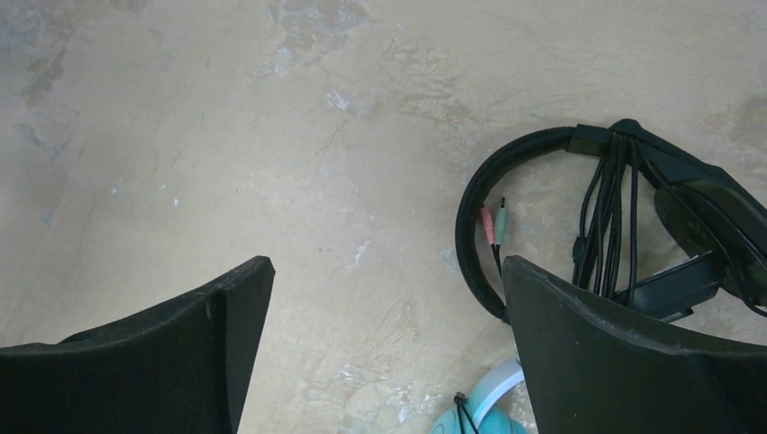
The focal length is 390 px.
Q1. you're the gripper. is the black headphones less than 10 centimetres from your fingertips? Return a boolean.
A1. False

Q2. How far ahead along the tool axis is the pink plug from the TCP? No need to be exact.
A2. Around 11 centimetres.

Q3. Where does the pink plug sit laterally compared with the fingertips? No need to be exact.
A3. Right: 8 centimetres.

